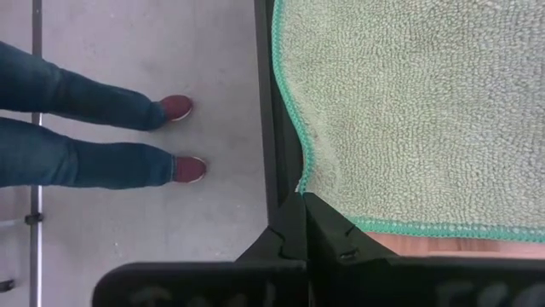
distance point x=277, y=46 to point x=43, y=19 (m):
1.743
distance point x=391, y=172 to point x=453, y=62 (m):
0.057
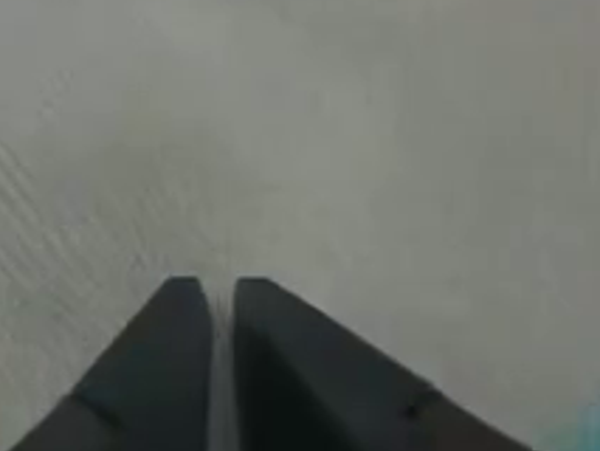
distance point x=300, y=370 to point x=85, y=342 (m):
0.062
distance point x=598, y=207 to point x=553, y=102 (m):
0.016
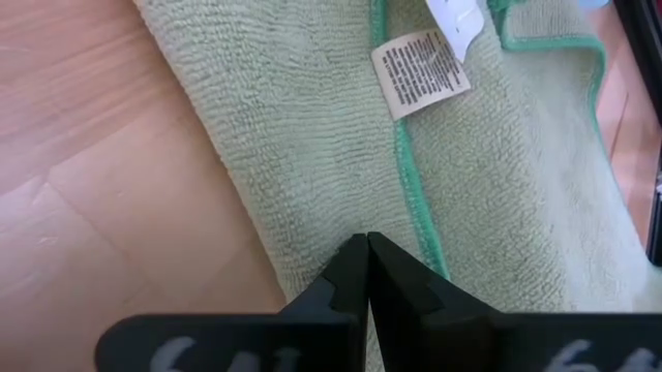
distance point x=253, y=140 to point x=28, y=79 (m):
0.046
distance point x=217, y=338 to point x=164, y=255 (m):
0.050
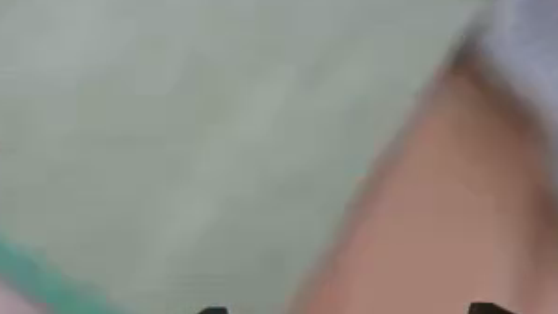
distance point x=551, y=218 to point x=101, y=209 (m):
0.128
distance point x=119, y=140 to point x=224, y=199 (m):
0.030
